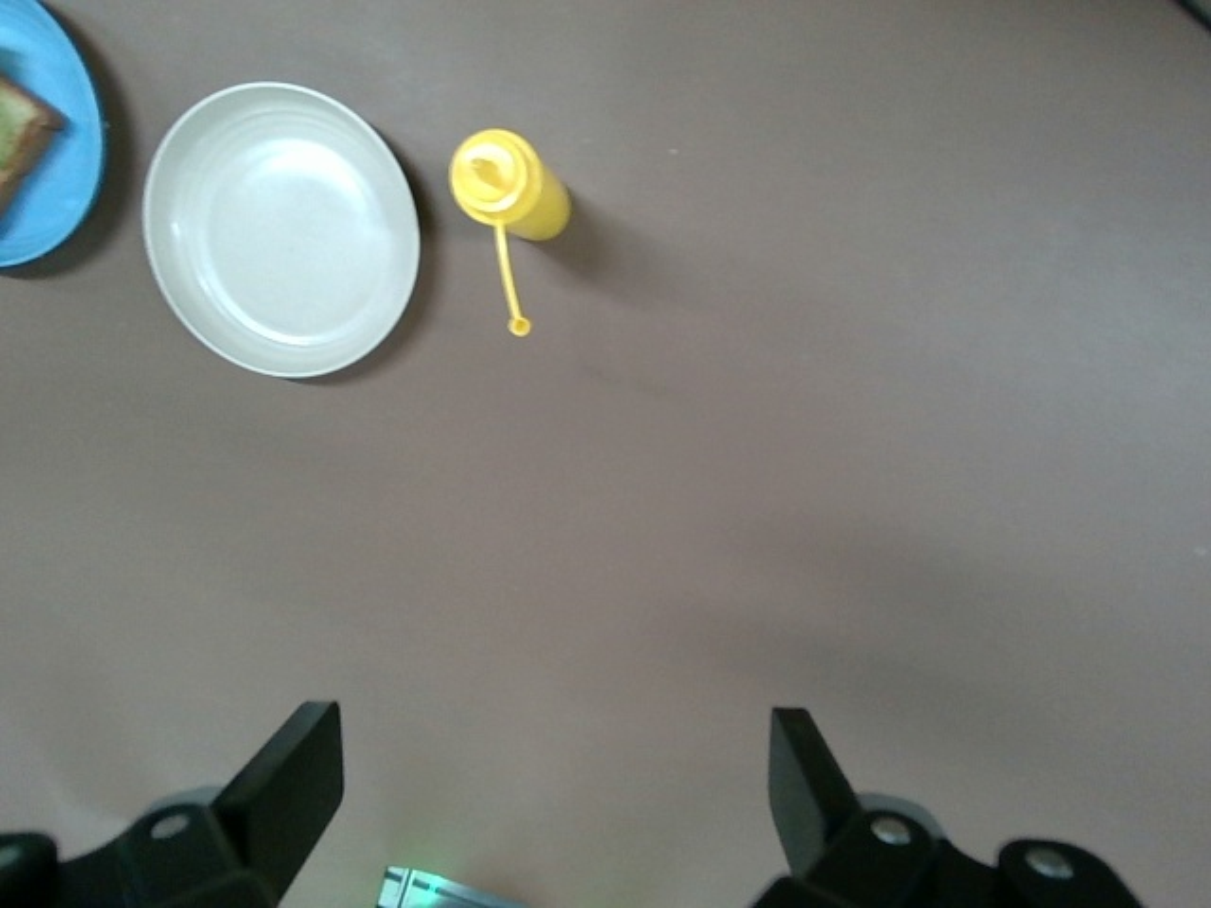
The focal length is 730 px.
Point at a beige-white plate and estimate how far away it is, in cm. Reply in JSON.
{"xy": [286, 227], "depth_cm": 52.4}
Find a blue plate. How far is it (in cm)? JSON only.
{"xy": [50, 178], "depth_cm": 53.1}
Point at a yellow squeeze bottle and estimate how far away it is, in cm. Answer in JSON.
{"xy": [508, 182], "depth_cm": 37.0}
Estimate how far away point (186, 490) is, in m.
0.585
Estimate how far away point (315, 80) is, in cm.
50.7
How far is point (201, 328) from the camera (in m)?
0.532
